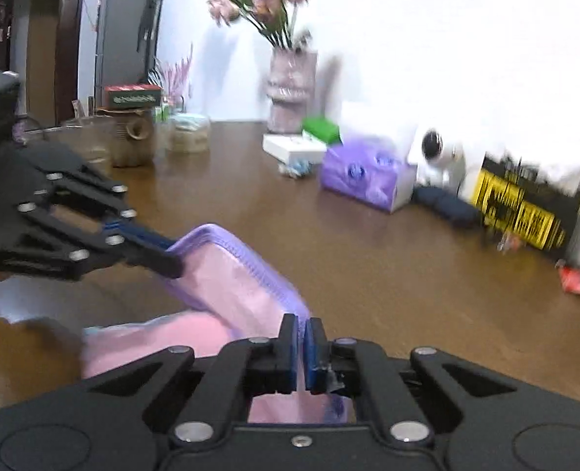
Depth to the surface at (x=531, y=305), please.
36.2 cm or so.

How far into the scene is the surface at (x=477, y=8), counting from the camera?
Depth: 54.7 cm.

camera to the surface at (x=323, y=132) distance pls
It's 82.1 cm away.

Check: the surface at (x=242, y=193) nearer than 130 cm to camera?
Yep

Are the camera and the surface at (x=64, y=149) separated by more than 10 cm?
Yep

